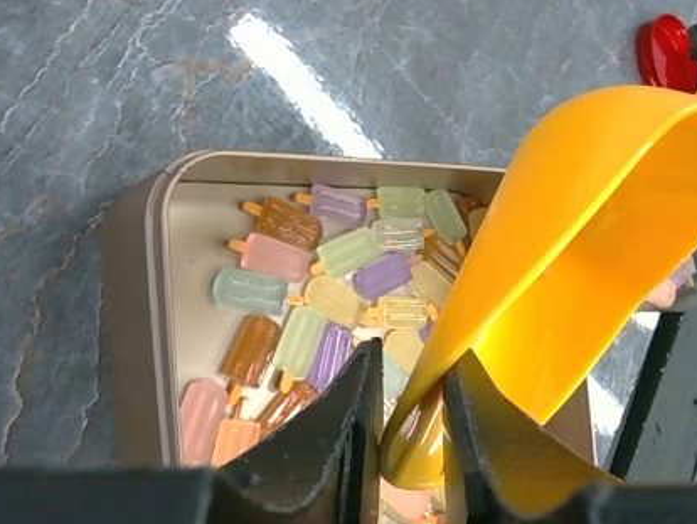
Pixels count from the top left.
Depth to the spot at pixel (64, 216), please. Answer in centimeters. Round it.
23
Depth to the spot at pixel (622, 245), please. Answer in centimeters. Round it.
18
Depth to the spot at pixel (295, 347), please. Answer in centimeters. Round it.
27
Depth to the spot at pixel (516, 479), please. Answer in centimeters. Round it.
7
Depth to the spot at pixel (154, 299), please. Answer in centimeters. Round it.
19
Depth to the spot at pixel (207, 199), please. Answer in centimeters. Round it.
25
